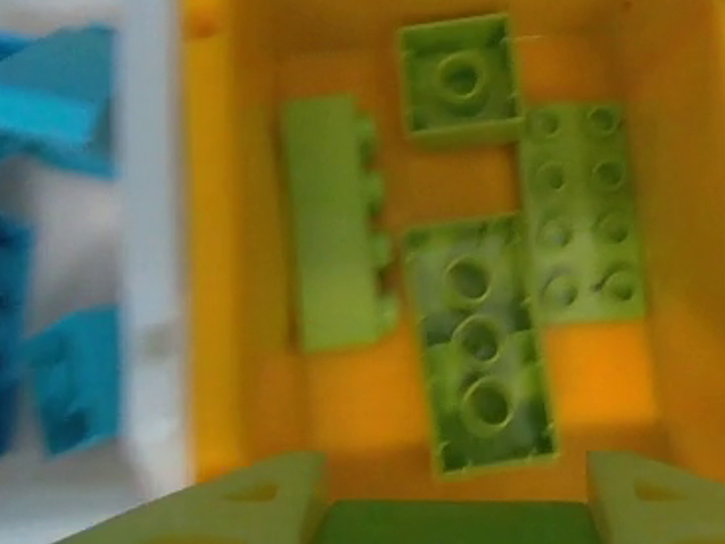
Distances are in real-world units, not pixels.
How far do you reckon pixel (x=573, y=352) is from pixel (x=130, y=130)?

Close to 5.2 in.

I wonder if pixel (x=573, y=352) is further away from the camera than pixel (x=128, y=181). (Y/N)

Y.

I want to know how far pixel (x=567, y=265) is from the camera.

Looks like 8.3 in.

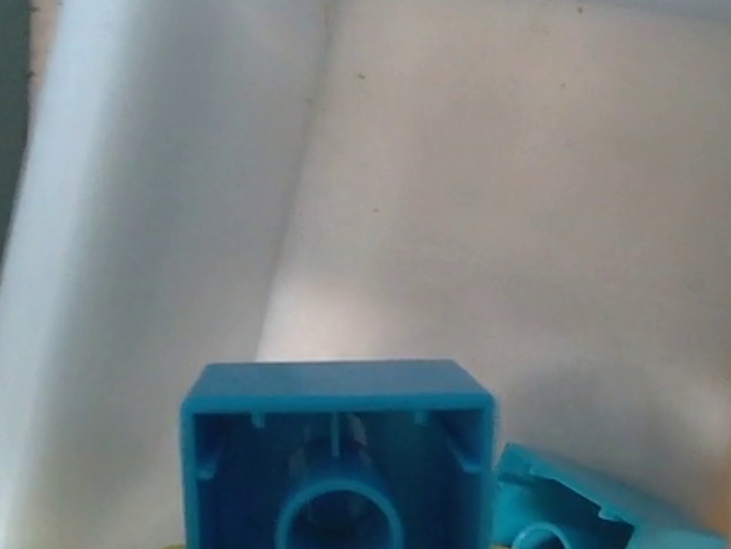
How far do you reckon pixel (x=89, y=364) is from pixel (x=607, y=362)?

Close to 4.0 in.

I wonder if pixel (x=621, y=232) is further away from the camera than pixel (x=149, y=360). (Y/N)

Y.

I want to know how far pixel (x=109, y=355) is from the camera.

Looks like 3.7 in.

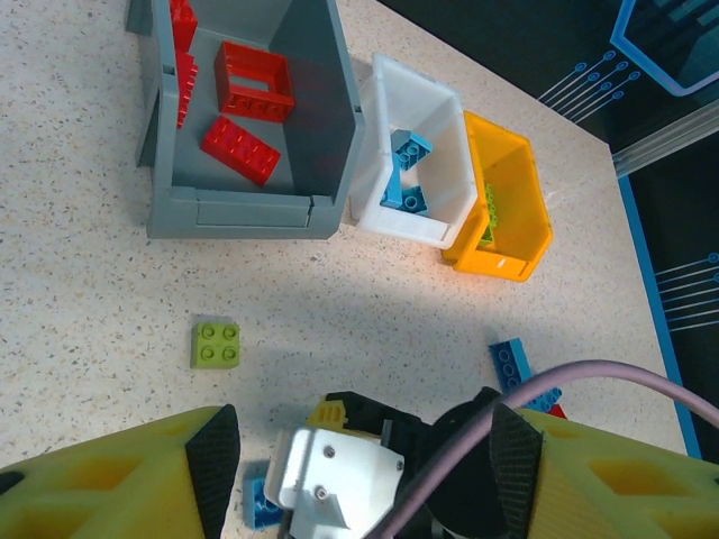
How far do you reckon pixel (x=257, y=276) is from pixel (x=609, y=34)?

Close to 26.1 in.

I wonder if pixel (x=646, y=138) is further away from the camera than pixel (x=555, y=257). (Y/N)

Y.

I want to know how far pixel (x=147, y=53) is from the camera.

Looks like 14.6 in.

